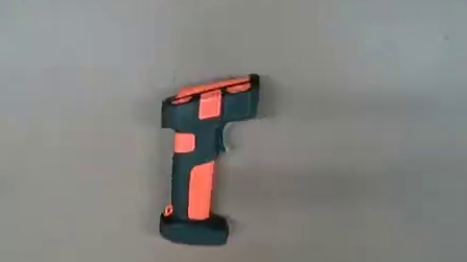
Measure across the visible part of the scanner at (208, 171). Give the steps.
Real size ≈ 18.3 cm
Edges: (208, 244), (210, 81)
Size in the image = sqrt((210 - 208)^2 + (244 - 81)^2) = 163 px
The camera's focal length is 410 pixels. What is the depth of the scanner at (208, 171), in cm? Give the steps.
Depth = focal length * real size / size in the image = 410 * 18.3 / 163 = 46.0 cm
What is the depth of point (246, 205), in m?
0.477
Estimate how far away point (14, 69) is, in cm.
44.3
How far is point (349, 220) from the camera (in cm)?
47.5
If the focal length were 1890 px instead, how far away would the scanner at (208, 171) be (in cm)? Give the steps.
Depth = focal length * real size / size in the image = 1890 * 18.3 / 163 = 212.2 cm
